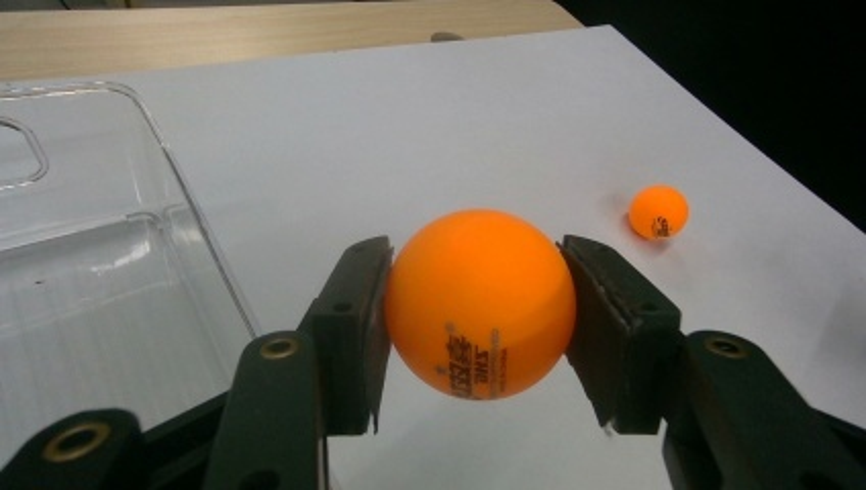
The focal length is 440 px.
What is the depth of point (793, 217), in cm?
42.7
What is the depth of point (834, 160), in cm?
71.6
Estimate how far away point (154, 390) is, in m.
0.181
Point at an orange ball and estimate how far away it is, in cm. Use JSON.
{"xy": [478, 292], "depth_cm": 6.9}
